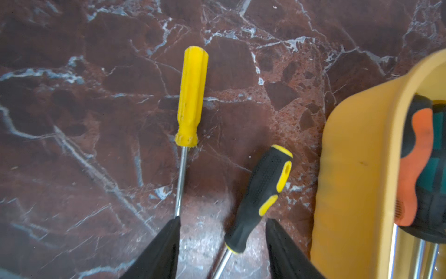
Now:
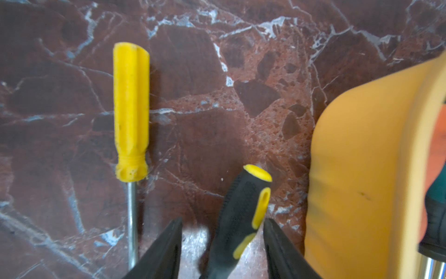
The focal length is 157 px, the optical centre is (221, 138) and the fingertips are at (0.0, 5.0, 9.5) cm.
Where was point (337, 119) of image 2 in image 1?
[343, 113]
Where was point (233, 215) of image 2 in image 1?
[262, 178]
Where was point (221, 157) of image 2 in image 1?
[251, 139]
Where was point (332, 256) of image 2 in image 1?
[336, 215]
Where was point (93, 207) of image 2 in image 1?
[152, 167]
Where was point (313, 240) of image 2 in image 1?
[320, 210]
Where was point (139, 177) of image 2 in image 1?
[192, 144]
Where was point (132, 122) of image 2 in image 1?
[194, 102]
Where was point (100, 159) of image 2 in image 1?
[161, 130]
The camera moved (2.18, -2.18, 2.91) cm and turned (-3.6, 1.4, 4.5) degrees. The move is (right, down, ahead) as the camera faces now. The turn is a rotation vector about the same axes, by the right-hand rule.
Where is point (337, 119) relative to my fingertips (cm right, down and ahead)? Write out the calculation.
Same point in image 1: (343, 113)
Lens distortion: small
Corrected for the turn = (343, 113) rotated by (3.6, -1.4, -4.5) degrees = (336, 94)
Parallax in y = 94 − 119 = -25 px
Pixels from centre = 94 − 138 = -44 px
Depth = (focal length × move down − pixels from centre × move ahead) ÷ parallax = (157 × (-2.18) − (-44) × 2.91) ÷ (-25) = (-342.26 − (-128.04)) ÷ (-25) = -214.22 ÷ (-25) = 8.6 cm
Right of the camera = (x − centre x) × depth ÷ focal length = (337 − 221) × 8.6 ÷ 157 = 6.4 cm
Down from the camera = (y − centre y) × depth ÷ focal length = (119 − 138) × 8.6 ÷ 157 = -1.0 cm
Offset = (right, down, depth) − fingertips = (6.4, -1.0, 8.6) − (0.0, 5.0, 9.5) = (6.4, -6.0, -0.9) cm
Between the fingers? no
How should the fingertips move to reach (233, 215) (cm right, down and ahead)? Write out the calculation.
Same point in image 1: (262, 178)
Lens distortion: small
Corrected for the turn = (262, 178) rotated by (3.6, -1.4, -4.5) degrees = (260, 164)
Parallax in y = 164 − 215 = -51 px
Pixels from centre = 164 − 138 = 26 px
Depth = (focal length × move down − pixels from centre × move ahead) ÷ parallax = (157 × (-2.18) − 26 × 2.91) ÷ (-51) = (-342.26 − 75.66) ÷ (-51) = -417.92 ÷ (-51) = 8.2 cm
Right of the camera ≈ 0.6 cm
Down from the camera ≈ 3.8 cm
Offset = (right, down, depth) − fingertips = (0.6, 3.8, 8.2) − (0.0, 5.0, 9.5) = (0.6, -1.2, -1.3) cm
Between the fingers? maybe
